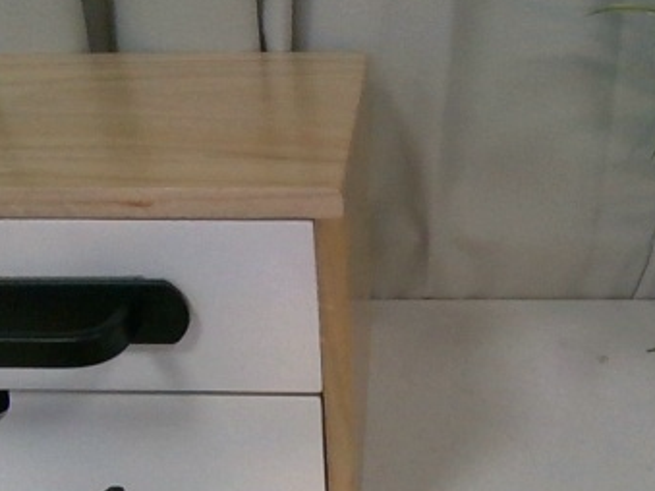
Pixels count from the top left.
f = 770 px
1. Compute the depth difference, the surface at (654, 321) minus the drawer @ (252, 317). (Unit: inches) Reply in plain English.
About 10.9 in further away.
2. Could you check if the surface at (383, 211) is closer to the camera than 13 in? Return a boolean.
false
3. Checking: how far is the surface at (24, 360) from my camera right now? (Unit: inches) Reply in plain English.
Depth: 11.4 in.
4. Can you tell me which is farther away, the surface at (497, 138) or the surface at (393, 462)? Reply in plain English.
The surface at (497, 138) is further.
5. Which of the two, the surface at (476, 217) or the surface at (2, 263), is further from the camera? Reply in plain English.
The more distant is the surface at (476, 217).
